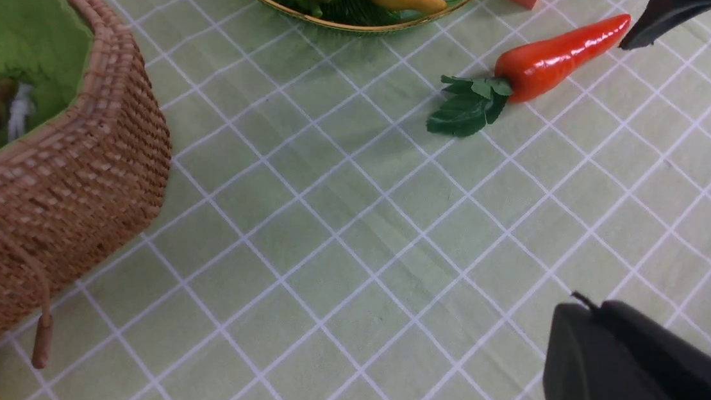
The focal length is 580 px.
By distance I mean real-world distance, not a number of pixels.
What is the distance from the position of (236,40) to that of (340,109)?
10.6cm

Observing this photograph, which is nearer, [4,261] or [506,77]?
[4,261]

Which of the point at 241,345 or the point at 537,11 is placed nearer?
the point at 241,345

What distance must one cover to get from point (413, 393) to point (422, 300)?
0.200 ft

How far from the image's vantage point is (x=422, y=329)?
0.382 metres

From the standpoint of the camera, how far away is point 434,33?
0.504m

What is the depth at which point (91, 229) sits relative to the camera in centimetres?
34.6

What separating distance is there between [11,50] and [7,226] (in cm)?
14.7

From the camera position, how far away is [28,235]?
307 millimetres

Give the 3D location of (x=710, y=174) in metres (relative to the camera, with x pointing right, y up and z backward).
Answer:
(0.285, 0.021, -0.463)

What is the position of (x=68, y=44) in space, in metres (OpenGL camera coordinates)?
(-0.159, 0.087, -0.327)

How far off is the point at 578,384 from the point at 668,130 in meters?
0.453

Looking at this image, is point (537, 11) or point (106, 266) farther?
point (537, 11)

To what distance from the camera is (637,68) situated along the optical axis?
504 mm

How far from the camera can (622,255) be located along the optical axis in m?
0.424

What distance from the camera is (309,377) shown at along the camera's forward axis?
14.20 inches

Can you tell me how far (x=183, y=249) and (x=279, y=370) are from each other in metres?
0.104

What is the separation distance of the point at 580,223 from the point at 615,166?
0.064 meters

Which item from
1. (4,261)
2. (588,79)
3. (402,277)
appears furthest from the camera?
(588,79)

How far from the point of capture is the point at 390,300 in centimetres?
38.9

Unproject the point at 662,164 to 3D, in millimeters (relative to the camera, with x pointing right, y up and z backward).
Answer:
(248, 29, -465)

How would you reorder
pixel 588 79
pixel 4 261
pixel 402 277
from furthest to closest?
pixel 588 79, pixel 402 277, pixel 4 261

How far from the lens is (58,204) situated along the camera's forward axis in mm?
306
